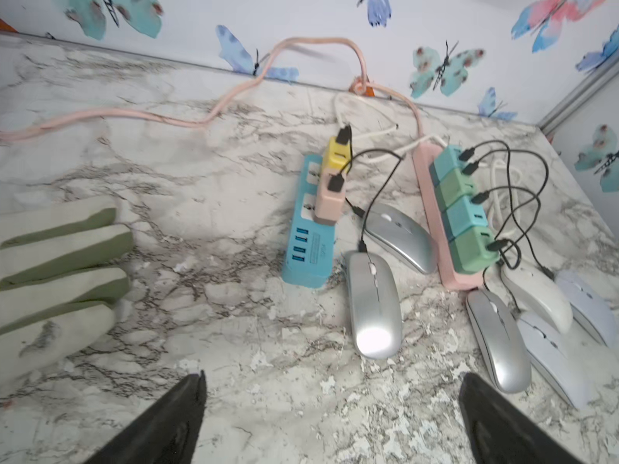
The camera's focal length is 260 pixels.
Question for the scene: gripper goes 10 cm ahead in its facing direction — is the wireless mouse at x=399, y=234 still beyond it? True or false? True.
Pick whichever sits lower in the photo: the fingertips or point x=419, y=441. Point x=419, y=441.
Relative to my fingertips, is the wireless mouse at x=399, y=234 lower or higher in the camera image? Higher.
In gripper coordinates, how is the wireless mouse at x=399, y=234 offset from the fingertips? Right 9.4 cm, down 6.2 cm and forward 23.9 cm.
